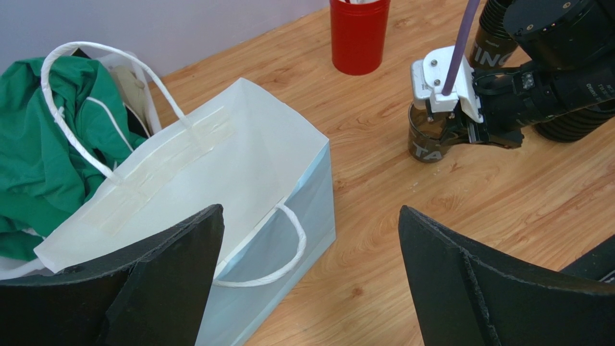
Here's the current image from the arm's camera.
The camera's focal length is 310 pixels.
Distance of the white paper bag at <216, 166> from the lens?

13.4 inches

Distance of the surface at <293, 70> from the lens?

26.0 inches

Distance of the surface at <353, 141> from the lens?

22.2 inches

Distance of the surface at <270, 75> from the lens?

25.9 inches

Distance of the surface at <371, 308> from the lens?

17.0 inches

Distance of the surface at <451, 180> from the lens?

20.2 inches

